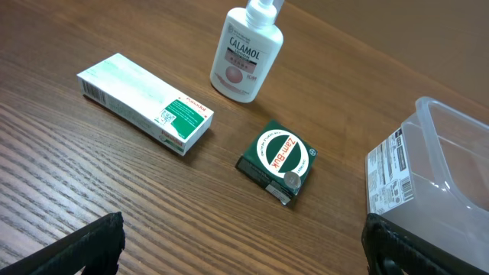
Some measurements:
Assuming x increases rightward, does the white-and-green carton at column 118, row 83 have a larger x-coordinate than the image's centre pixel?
no
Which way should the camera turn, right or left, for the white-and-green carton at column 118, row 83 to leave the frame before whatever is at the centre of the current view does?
right
